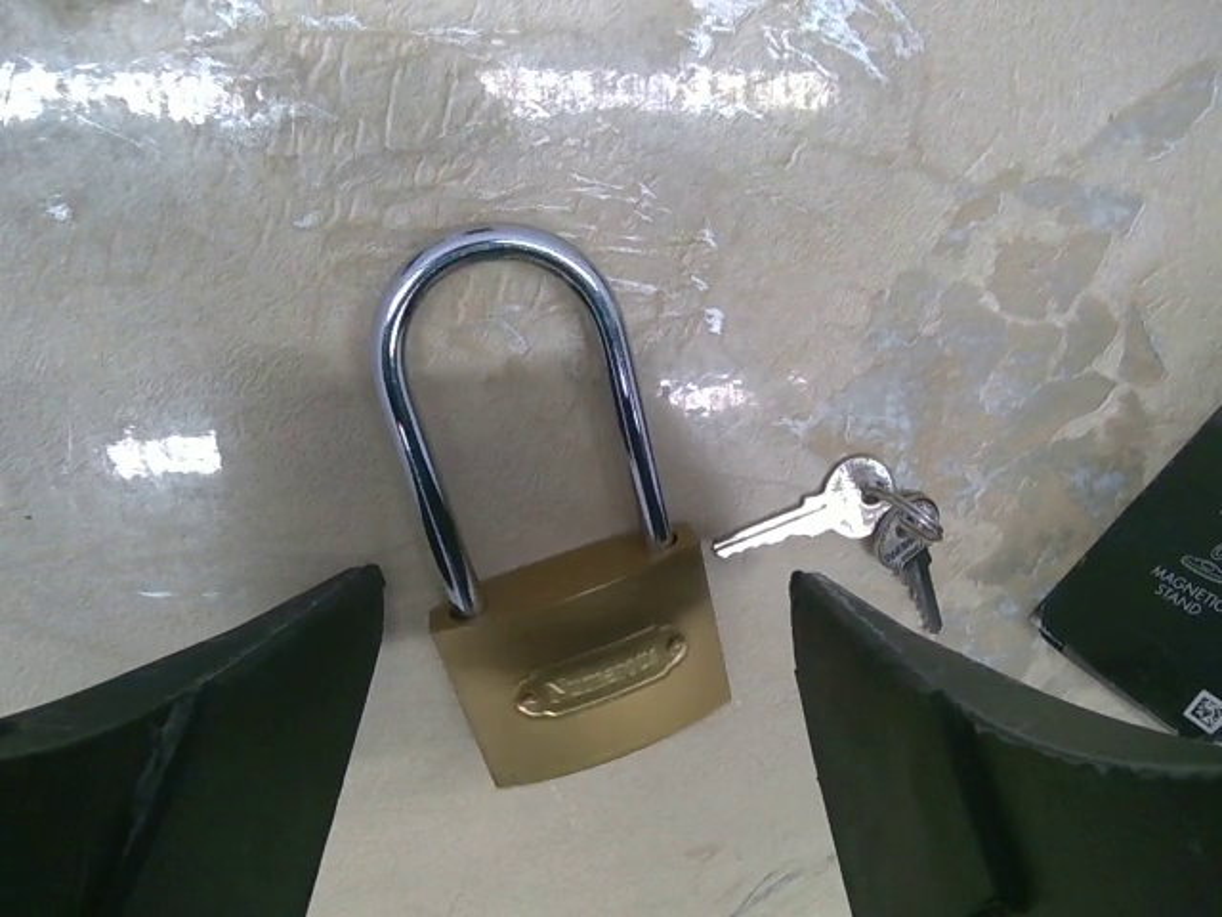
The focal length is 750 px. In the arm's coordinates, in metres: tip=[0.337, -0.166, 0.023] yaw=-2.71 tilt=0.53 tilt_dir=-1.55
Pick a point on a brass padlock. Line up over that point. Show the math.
Brass padlock: at (583, 661)
Going straight down, the gripper lands at: (582, 587)
Gap right in the picture ≈ -0.001 m
Gap up in the picture ≈ -0.016 m
Picture right, in the arm's axes = (cos(yaw), sin(yaw)) = (cos(-2.71), sin(-2.71)) = (-0.908, -0.418)
Picture up, in the arm's axes = (-sin(yaw), cos(yaw)) = (0.418, -0.908)
Move = gap right × picture right + gap up × picture up = -0.001 × (-0.908, -0.418) + (-0.016) × (0.418, -0.908) = (-0.006, 0.015) m
Target = tip + move = (0.337, -0.166) + (-0.006, 0.015) = (0.331, -0.151) m
Length of the move = √((-0.006)² + 0.015²) = 0.016 m
Already lined up (within 0.02 m)? 0.016 < 0.02, so yes
